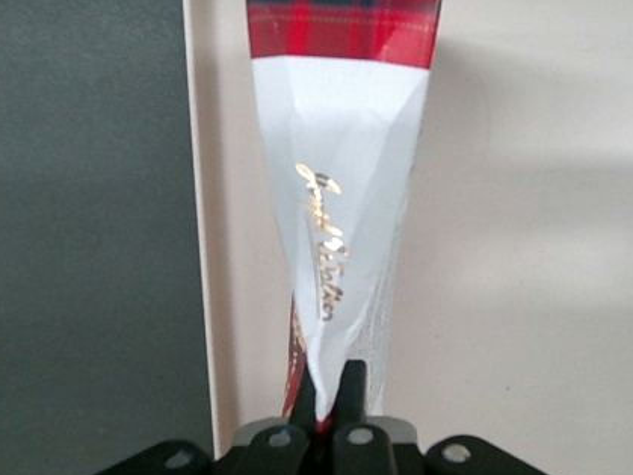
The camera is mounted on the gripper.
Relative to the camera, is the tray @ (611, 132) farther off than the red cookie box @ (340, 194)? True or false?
true
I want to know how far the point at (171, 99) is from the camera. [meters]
Around 0.248 meters.
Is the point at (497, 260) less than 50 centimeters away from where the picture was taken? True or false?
true
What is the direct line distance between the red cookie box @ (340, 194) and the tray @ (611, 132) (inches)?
About 6.3 inches.
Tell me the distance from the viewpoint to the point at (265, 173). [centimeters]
Its depth is about 25.2 centimeters.
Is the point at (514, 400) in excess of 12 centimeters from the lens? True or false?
true
